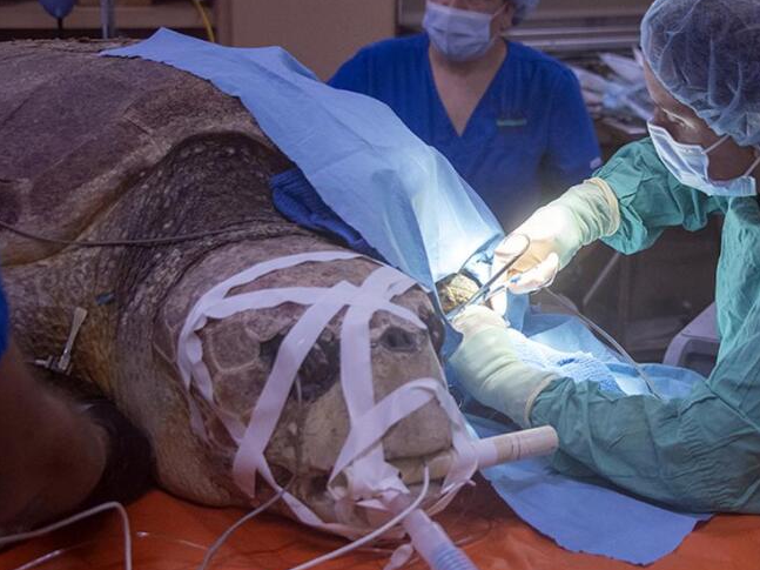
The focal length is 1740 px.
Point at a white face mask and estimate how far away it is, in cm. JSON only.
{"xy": [698, 165], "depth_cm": 181.0}
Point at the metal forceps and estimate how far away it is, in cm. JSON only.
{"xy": [491, 281], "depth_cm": 189.9}
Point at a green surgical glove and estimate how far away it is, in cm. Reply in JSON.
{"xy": [557, 235], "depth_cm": 199.2}
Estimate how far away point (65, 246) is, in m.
1.732
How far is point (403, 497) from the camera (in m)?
1.491
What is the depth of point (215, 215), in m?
1.738
